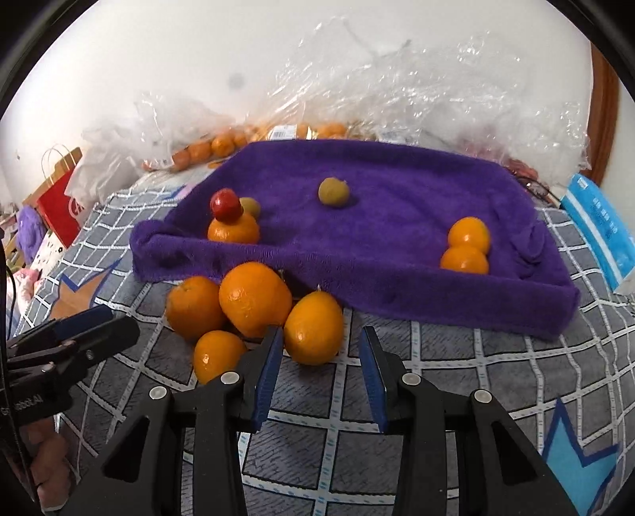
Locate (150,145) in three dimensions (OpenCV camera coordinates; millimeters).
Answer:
(-267, -194, 275)

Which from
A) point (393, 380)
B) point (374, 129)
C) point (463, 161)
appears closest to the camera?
point (393, 380)

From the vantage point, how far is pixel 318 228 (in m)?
0.20

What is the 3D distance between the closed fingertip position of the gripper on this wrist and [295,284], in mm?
35

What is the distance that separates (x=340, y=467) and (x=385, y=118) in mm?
355

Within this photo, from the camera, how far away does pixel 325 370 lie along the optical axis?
12.3cm

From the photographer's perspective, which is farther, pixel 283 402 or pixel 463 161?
pixel 463 161

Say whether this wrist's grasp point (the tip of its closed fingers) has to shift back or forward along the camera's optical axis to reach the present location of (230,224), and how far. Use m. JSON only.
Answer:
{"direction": "forward", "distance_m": 0.031}

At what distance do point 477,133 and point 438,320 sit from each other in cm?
25.5

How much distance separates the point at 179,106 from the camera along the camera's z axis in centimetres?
26.0

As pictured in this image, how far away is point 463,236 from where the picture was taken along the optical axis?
15.2cm

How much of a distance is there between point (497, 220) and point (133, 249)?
0.33 metres

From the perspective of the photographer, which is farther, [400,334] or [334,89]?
[334,89]

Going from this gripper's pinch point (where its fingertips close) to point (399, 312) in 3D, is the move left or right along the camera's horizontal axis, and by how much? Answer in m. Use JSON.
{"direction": "right", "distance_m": 0.044}

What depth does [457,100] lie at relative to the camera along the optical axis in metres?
0.21

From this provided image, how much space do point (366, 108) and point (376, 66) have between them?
0.08 metres

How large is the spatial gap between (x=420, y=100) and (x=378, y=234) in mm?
206

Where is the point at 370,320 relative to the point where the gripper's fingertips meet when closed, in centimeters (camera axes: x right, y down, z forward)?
(2.8, -0.7, 1.3)

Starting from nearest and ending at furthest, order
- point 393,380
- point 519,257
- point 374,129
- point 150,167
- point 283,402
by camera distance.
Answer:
point 393,380
point 283,402
point 519,257
point 374,129
point 150,167

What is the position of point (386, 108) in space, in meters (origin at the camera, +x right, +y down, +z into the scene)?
(0.087, -0.218, 0.269)

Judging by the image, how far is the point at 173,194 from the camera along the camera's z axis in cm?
28.2

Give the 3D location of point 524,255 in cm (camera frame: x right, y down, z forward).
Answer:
(16.4, -1.2, 14.8)

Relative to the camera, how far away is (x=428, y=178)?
253mm

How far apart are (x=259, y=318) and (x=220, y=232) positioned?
7.7cm

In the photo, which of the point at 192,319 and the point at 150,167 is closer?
the point at 192,319

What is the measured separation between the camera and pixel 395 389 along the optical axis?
0.238 ft

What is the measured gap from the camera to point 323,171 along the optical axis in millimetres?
271
